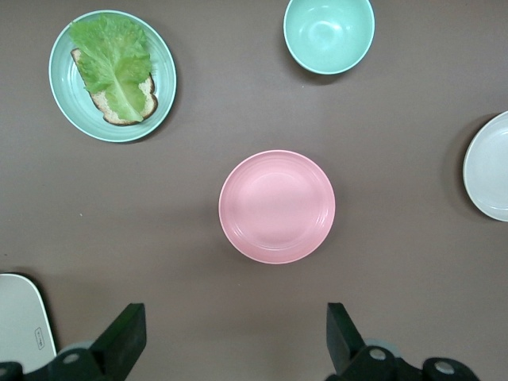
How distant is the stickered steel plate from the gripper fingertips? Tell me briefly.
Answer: I can't find the stickered steel plate in this picture.
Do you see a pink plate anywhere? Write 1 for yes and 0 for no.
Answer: 1
